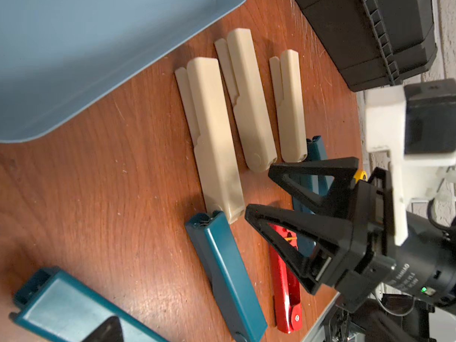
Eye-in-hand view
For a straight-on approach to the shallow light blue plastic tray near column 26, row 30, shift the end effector 133 mm left and 95 mm up.
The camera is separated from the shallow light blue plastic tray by 149 mm.
